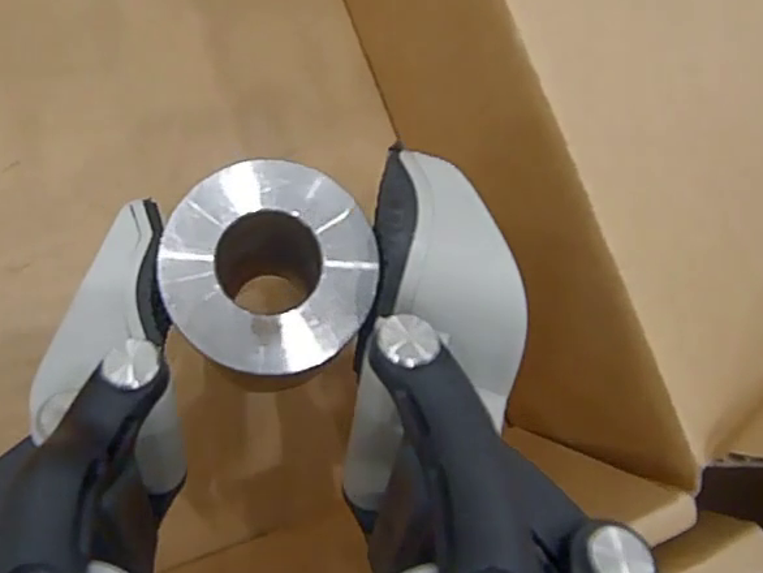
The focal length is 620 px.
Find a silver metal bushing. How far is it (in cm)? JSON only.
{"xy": [319, 309], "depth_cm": 10.5}
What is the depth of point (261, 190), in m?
0.11
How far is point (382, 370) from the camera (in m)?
0.09
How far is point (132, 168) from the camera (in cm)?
17.8
